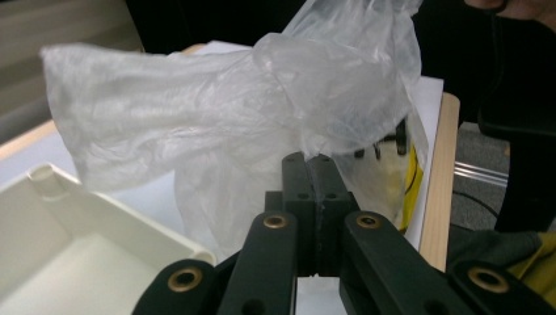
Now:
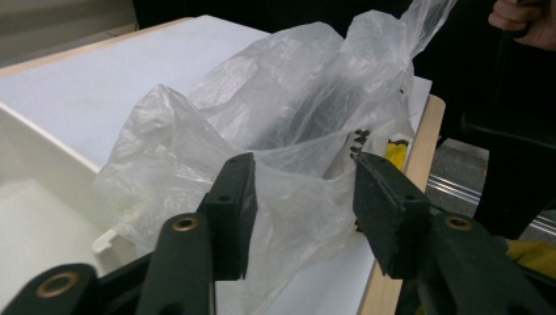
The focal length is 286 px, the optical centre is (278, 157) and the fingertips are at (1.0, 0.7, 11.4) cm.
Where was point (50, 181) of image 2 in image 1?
[116, 235]
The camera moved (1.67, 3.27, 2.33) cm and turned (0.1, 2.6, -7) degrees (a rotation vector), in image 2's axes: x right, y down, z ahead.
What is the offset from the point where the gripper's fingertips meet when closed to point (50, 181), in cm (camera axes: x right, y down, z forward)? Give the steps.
Same point in image 1: (116, 235)
Lens distortion: small
With the camera's turn undone = (116, 235) rotated by (-0.1, -2.6, 7) degrees = (90, 216)
Parallax in x = 90 - 50 = 40 px
Pixels from centre = 90 - 278 = -188 px
Depth = (focal length * move right - pixels from centre * move ahead) / parallax = (286 * 1.67 - (-188) * 2.33) / 40 = (477.62 - (-438.04)) / 40 = 915.66 / 40 = 22.9 cm
Right of the camera ~ -18.5 cm
Down from the camera ~ 2.0 cm
From the fingertips = (right, down, depth) - fingertips = (-18.5, 2.0, 22.9) - (1.0, 0.7, 11.4) = (-19.5, 1.3, 11.5) cm
Would closing now pinch that exact spot? no
